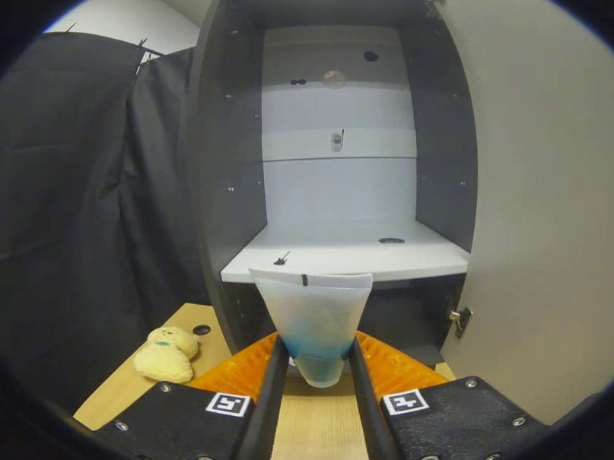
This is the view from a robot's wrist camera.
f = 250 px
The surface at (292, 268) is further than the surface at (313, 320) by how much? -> Approx. 20.8 cm
